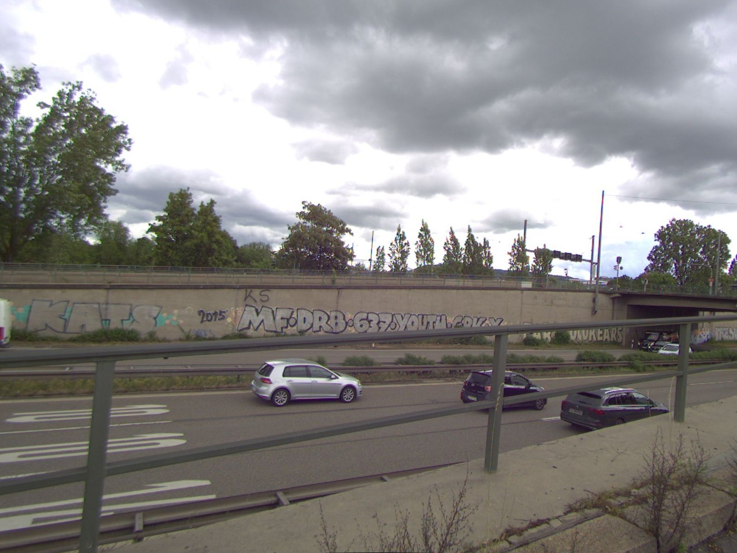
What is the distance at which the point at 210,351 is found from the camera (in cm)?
2688

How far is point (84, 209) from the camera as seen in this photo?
42070 mm

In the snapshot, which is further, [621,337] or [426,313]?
[621,337]

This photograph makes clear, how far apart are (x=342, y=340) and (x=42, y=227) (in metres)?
28.4

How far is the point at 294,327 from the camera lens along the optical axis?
35278 millimetres

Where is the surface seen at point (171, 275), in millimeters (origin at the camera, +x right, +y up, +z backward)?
(-15839, 31, -36999)

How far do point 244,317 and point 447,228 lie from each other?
3320cm

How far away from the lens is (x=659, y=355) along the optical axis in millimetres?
34705

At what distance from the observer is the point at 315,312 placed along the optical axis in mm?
36138

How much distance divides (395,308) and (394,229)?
76.3 ft

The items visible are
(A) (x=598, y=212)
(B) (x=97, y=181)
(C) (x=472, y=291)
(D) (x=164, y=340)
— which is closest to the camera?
(D) (x=164, y=340)

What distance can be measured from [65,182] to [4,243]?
9891mm

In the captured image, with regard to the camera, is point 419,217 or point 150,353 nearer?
point 150,353

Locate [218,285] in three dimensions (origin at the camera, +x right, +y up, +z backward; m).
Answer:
(-10.65, -0.66, -32.54)

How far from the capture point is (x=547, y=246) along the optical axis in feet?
256

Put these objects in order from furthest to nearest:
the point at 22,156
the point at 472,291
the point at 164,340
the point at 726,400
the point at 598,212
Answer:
the point at 598,212
the point at 472,291
the point at 22,156
the point at 164,340
the point at 726,400

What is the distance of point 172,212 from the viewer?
40226mm

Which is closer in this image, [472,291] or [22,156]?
[22,156]

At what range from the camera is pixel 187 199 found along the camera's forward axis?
41907 millimetres

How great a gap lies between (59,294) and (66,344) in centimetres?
365

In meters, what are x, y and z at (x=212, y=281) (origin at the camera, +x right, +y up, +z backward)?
(-10.94, -0.34, -32.16)

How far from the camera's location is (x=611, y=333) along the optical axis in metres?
57.2

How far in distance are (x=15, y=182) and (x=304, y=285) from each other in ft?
88.3
